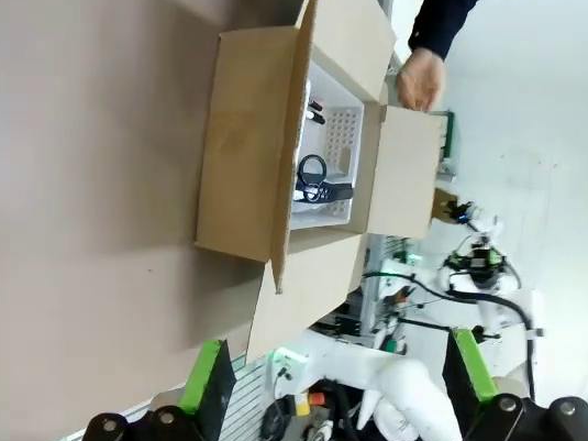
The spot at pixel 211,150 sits 0.438 metres from the camera.
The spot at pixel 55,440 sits 0.291 metres from the camera.
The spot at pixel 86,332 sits 0.327 metres from the camera.
